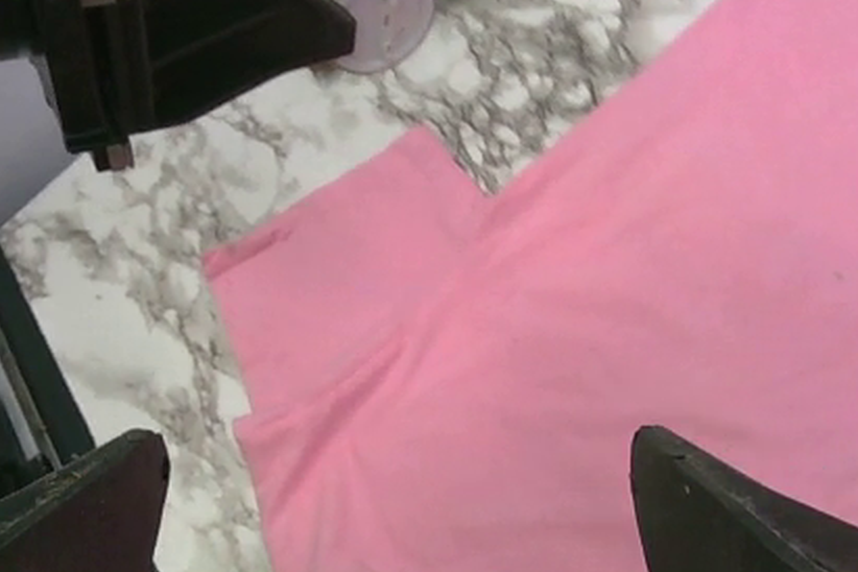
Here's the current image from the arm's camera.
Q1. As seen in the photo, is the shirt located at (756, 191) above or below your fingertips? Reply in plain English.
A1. In the photo, the shirt located at (756, 191) is above the fingertips.

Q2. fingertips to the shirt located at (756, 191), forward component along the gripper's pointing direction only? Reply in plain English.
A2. Something like 0.263 meters.

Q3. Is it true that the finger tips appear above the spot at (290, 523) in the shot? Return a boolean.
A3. True.

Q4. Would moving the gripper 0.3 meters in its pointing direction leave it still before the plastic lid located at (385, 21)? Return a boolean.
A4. false

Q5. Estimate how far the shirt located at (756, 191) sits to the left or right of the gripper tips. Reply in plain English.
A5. Should be 0.186 meters right.

